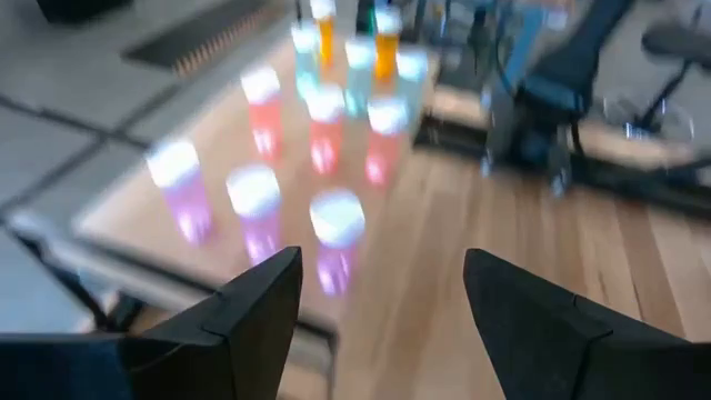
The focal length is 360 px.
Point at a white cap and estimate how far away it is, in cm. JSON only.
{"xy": [337, 210], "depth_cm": 19.2}
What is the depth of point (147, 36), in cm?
270.3
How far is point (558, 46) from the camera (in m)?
0.447
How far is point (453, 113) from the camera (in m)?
0.642
